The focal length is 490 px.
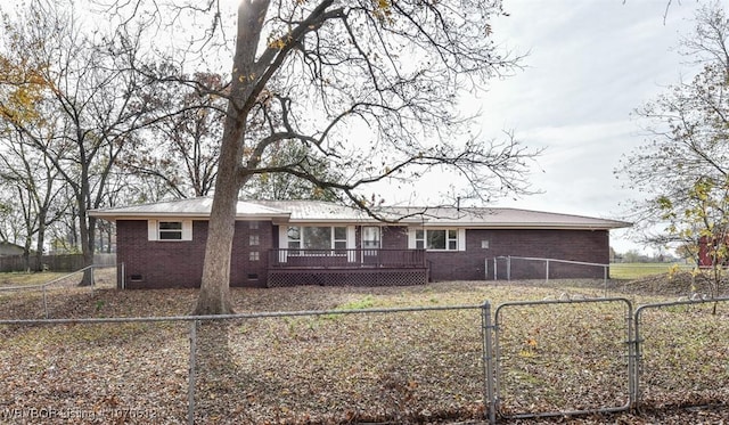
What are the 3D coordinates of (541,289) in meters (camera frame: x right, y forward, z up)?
(5.96, 16.53, -2.61)

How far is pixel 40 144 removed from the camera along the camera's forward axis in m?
23.9

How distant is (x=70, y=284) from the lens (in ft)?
77.0

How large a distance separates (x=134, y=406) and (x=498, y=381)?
3.84 metres

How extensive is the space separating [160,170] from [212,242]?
73.0 feet

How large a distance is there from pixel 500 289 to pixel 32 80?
17.4 meters

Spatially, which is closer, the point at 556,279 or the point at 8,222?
the point at 556,279

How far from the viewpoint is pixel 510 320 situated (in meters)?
9.74

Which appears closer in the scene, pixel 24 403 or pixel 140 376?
pixel 24 403

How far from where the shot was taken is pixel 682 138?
700 inches

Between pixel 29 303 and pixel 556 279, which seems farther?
pixel 556 279

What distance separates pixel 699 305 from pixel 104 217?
62.3 feet

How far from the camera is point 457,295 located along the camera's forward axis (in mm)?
15406

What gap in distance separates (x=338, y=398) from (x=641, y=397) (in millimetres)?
3291

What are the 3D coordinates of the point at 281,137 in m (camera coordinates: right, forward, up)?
(-2.02, 11.98, 1.84)

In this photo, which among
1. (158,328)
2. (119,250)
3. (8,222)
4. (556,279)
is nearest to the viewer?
(158,328)

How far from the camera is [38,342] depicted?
9.34 metres

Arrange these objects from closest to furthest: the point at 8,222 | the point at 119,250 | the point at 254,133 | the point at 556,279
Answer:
the point at 119,250, the point at 556,279, the point at 254,133, the point at 8,222

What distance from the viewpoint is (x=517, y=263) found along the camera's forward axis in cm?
2320

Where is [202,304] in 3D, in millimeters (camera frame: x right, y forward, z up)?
(-3699, 11188, -2102)

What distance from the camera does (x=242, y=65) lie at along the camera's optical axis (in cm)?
1126

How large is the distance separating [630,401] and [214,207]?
890cm

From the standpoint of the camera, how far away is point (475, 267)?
23141 mm
